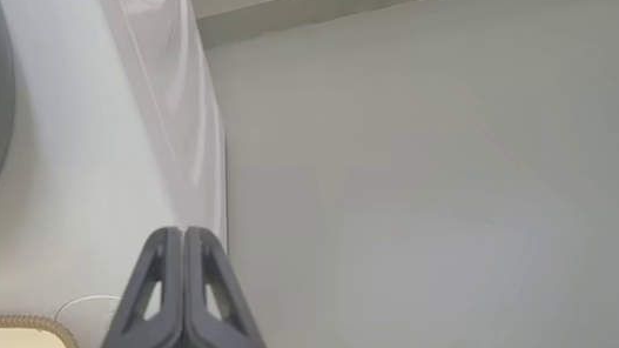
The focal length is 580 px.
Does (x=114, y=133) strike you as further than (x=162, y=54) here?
No

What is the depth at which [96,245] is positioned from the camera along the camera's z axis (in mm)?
491

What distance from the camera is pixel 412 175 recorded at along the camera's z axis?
84.0cm

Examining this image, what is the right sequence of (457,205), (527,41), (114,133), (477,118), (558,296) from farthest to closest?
(527,41)
(477,118)
(457,205)
(558,296)
(114,133)

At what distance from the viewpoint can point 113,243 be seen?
49.2 cm

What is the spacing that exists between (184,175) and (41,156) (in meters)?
0.153

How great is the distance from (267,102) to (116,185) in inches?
24.15

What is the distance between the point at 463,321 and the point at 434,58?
561 mm

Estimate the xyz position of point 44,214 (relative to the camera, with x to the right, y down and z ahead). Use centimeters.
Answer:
(-22.9, 3.5, 46.2)

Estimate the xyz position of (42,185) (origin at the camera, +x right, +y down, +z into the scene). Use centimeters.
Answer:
(-22.1, 0.8, 44.3)

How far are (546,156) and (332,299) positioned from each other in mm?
355

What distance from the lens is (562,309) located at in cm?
64.6

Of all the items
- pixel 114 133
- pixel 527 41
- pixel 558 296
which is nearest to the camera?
pixel 114 133

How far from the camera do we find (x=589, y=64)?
99.9 centimetres

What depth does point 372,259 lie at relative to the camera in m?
0.725

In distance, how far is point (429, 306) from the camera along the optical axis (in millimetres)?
661

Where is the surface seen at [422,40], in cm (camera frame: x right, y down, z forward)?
(19.3, -24.2, 114.0)

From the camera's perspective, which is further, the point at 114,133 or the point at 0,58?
the point at 114,133

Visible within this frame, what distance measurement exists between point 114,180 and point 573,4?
3.218ft

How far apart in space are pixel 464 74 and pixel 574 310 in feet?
1.593

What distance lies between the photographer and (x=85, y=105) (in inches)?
15.95

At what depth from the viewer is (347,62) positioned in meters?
1.114

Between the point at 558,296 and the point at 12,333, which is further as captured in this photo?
the point at 558,296
